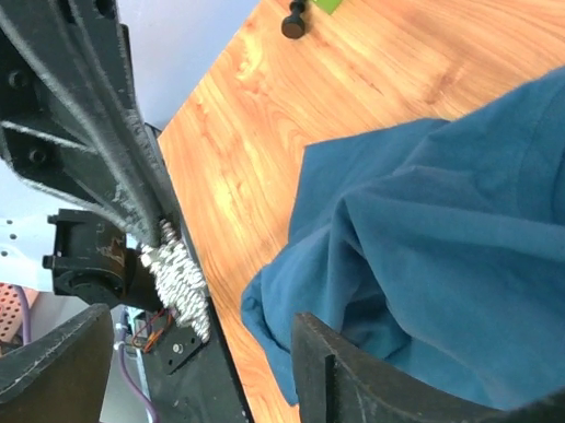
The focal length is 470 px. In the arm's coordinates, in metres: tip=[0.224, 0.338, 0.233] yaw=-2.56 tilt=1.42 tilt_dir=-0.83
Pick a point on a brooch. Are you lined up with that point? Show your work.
Brooch: at (180, 285)
Spot straight below the gripper: (468, 401)
Gap right in the image ~ -0.006 m
Gap up in the image ~ 0.011 m
Image right, in the arm's axes = (cos(yaw), sin(yaw)) = (cos(-2.56), sin(-2.56)) = (-0.836, -0.549)
Image up, in the arm's axes = (-sin(yaw), cos(yaw)) = (0.549, -0.836)
Move = gap right * image right + gap up * image up = -0.006 * (-0.836, -0.549) + 0.011 * (0.549, -0.836) = (0.011, -0.006) m
Goal = tip + move = (0.224, 0.338) + (0.011, -0.006) = (0.235, 0.332) m
Length of the move = sqrt(0.011**2 + (-0.006)**2) = 0.013 m
Lined up (within 0.02 m)? 0.013 < 0.02, so yes
